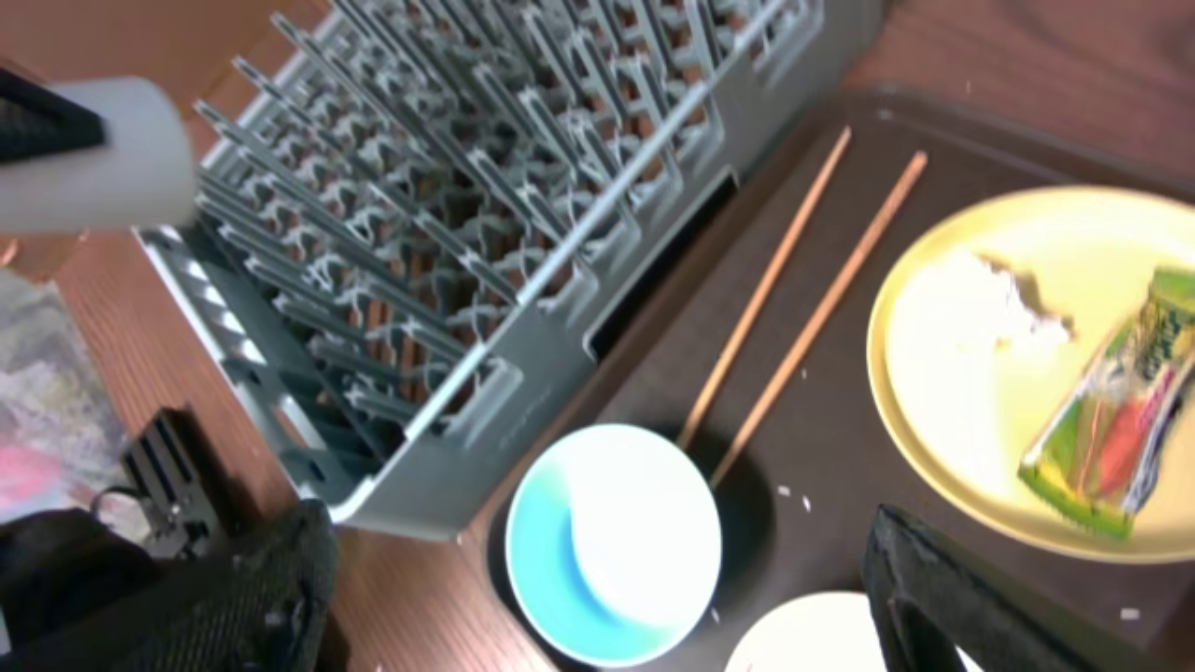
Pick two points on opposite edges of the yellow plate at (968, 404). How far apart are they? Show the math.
Physical size ≈ 17.7 cm
Opposite edges: (1031, 191), (1031, 542)
Apparent size = 542 - 191 = 351 px
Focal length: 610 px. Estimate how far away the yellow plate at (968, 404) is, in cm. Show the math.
Depth = focal length * physical size / apparent size = 610 * 17.7 / 351 = 30.8 cm
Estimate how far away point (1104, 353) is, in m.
0.290
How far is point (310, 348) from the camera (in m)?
0.472
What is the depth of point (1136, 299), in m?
0.295
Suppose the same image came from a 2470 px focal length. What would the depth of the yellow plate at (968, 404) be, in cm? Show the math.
Depth = focal length * physical size / apparent size = 2470 * 17.7 / 351 = 124.6 cm
